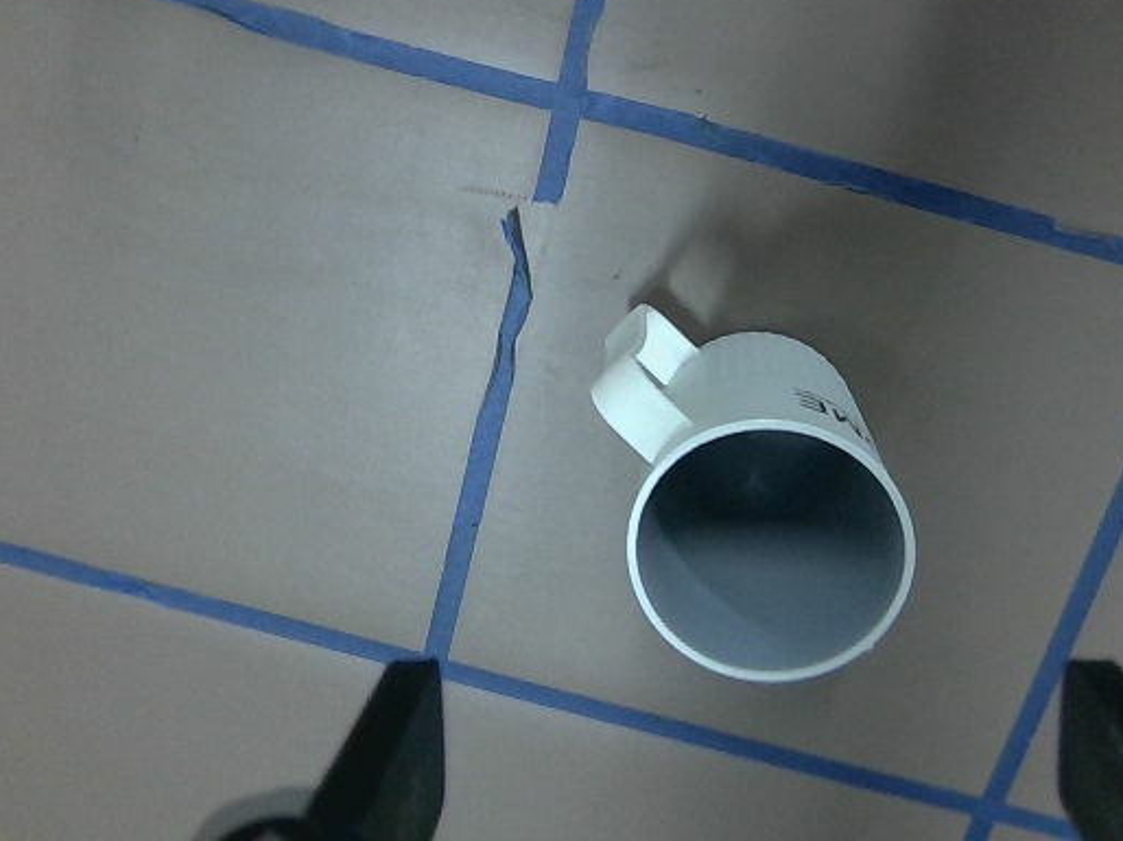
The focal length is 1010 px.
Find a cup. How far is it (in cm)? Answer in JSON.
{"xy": [770, 536], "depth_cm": 37.0}
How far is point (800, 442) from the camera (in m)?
0.371
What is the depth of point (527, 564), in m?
0.398
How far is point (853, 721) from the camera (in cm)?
41.4
